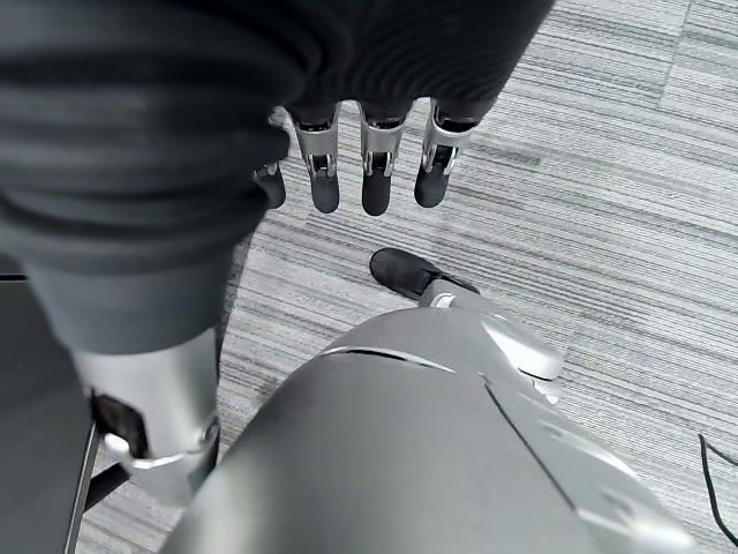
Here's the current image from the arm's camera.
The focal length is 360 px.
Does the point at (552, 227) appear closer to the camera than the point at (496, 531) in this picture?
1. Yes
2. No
2.
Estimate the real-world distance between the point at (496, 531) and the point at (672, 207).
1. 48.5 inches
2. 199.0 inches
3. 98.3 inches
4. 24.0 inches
4.
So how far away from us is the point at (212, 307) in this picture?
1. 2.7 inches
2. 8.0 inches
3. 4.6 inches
1.
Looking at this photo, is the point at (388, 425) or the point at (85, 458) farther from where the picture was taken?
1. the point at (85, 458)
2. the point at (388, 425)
1.
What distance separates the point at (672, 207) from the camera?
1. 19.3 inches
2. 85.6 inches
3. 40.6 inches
1.
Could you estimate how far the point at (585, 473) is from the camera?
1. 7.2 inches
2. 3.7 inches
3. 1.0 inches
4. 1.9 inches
2.
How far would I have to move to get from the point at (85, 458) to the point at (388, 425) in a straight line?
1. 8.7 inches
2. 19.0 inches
2.
